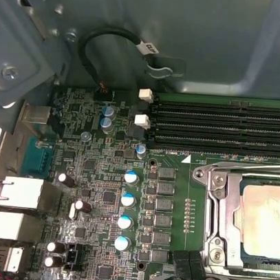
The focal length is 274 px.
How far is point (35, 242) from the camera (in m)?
0.165
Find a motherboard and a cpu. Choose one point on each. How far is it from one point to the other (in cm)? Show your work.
Motherboard: pixel (111, 193), depth ≈ 17.9 cm
Cpu: pixel (276, 220), depth ≈ 16.5 cm
Difference in the image plane ≈ 10.4 cm
Depth difference = 17.9 - 16.5 = 1.4 cm
Distance = √(difference in the image plane² + depth difference²) = √(10.4² + 1.4²) = 10.5 cm
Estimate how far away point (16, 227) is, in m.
0.146
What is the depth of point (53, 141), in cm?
19.2
